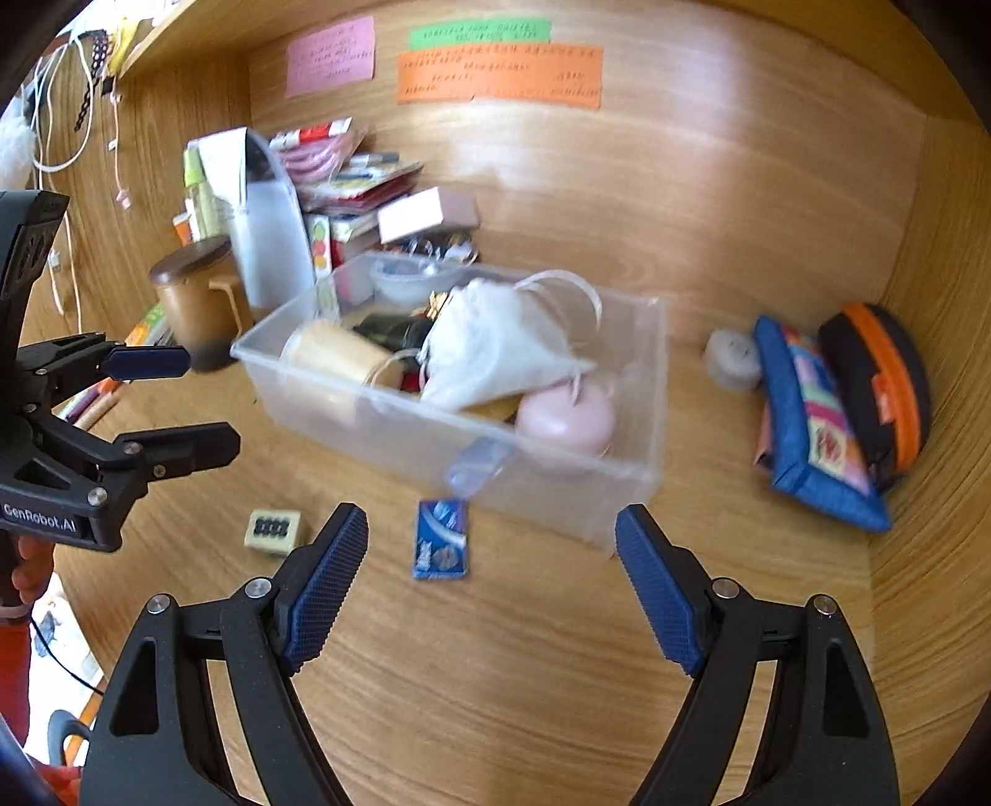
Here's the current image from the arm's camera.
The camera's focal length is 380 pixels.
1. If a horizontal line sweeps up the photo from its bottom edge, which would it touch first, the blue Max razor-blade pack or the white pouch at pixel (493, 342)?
the blue Max razor-blade pack
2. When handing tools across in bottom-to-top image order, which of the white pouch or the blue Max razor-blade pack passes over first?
the blue Max razor-blade pack
